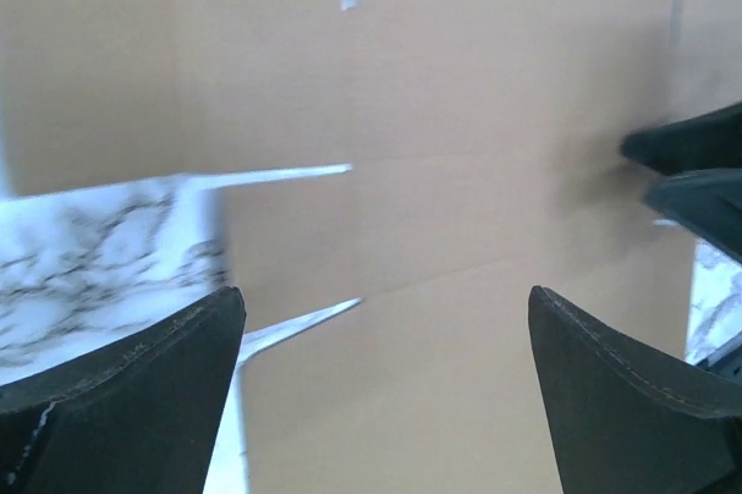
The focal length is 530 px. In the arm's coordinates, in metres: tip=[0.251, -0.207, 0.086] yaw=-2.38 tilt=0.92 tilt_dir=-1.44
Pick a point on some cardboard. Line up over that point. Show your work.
Cardboard: at (528, 44)
Spot straight below the gripper: (272, 253)
Error right in the image ≈ 0.143 m
Error up in the image ≈ 0.092 m
Image right, in the arm's axes = (cos(yaw), sin(yaw)) = (cos(-2.38), sin(-2.38)) = (-0.724, -0.690)
Image up, in the arm's axes = (-sin(yaw), cos(yaw)) = (0.690, -0.724)
Move = error right * image right + error up * image up = 0.143 * (-0.724, -0.690) + 0.092 * (0.690, -0.724) = (-0.040, -0.165) m
New position = tip + move = (0.251, -0.207) + (-0.040, -0.165) = (0.211, -0.372) m
Length of the move = sqrt((-0.040)^2 + (-0.165)^2) = 0.170 m
Lined up before the move (within 0.02 m)? 0.170 >= 0.02, so no
